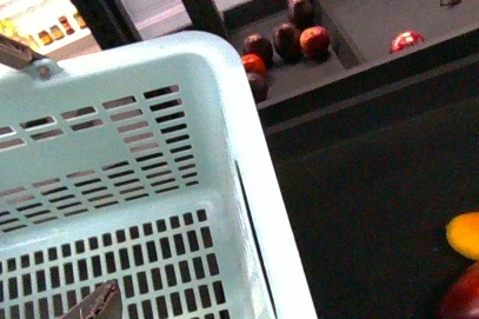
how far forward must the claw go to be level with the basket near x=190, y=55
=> 9.6 inches
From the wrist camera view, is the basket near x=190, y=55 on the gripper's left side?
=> yes
